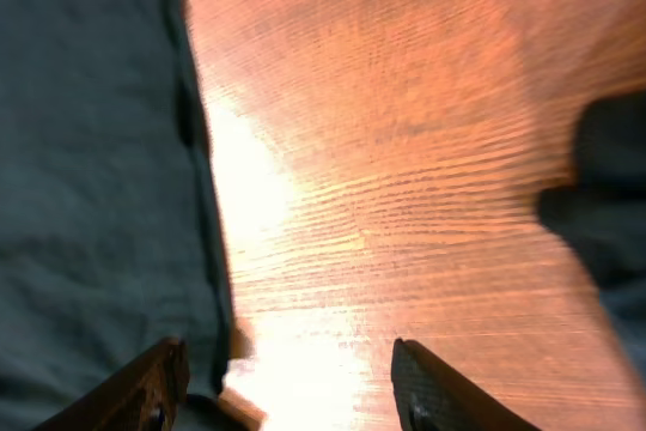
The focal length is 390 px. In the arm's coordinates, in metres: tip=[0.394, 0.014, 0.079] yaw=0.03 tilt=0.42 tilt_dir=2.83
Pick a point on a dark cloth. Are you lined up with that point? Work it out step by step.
Dark cloth: pixel (610, 213)
Where the gripper would land: (369, 236)
Offset right in the image ≈ 0.082 m
Offset up in the image ≈ 0.025 m
Image right, in the arm's axes = (cos(yaw), sin(yaw)) = (cos(0.03), sin(0.03)) = (1.000, 0.030)
Image up, in the arm's axes = (-sin(yaw), cos(yaw)) = (-0.030, 1.000)
Move = offset right * image right + offset up * image up = 0.082 * (1.000, 0.030) + 0.025 * (-0.030, 1.000) = (0.081, 0.027) m
Target = tip + move = (0.394, 0.014) + (0.081, 0.027) = (0.475, 0.041) m
Length of the move = sqrt(0.081^2 + 0.027^2) = 0.085 m
Lined up (within 0.02 m)? 0.085 >= 0.02, so no
